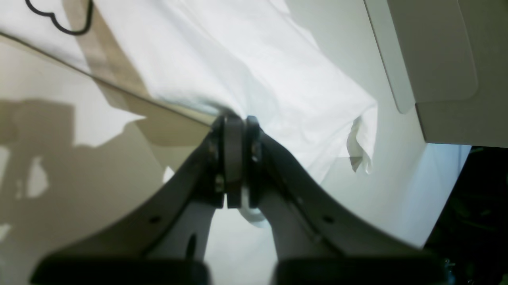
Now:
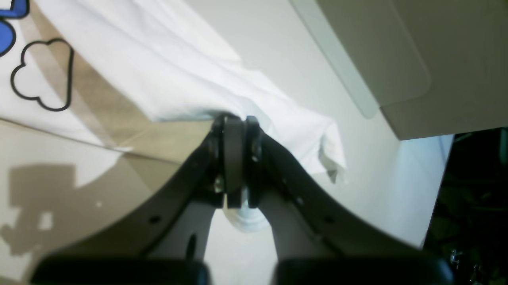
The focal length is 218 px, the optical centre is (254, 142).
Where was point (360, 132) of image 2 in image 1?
[391, 127]
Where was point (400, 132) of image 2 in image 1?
[428, 134]
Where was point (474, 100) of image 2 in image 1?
out of view
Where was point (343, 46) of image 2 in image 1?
[395, 25]
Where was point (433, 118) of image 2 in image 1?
[473, 124]
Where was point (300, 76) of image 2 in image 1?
[344, 52]
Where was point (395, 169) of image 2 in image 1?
[414, 170]
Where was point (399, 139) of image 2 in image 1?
[425, 141]
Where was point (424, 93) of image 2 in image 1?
[473, 95]
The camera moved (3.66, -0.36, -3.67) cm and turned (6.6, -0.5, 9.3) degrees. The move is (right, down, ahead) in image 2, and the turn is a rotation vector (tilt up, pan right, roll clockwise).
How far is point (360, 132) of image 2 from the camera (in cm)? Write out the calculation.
Same point in image 1: (391, 127)
Lens distortion: small
With the camera's turn undone = (391, 127) rotated by (-6.6, 0.5, -9.3) degrees = (390, 130)
Disparity in x = 390 − 360 = 30 px
Pixels from centre = 390 − 254 = 136 px
Depth = (focal length × move right − pixels from centre × move ahead) ÷ disparity = (218 × 3.66 − 136 × (-3.67)) ÷ 30 = (797.88 − (-499.12)) ÷ 30 = 1297 ÷ 30 = 43.2 cm
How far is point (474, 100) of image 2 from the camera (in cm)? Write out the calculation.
Same point in image 1: out of view, so can't triangulate
Depth by eye ≈ 35.0 cm
